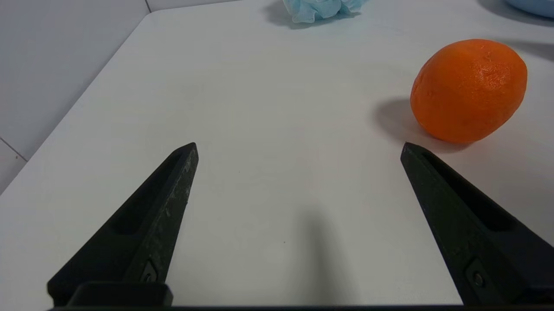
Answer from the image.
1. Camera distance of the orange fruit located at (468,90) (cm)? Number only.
18.8
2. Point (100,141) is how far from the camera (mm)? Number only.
281
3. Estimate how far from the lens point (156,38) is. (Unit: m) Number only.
0.453
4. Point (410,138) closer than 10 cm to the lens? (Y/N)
N
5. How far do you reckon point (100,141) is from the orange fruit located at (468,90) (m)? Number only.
0.324
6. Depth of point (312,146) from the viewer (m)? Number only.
0.245
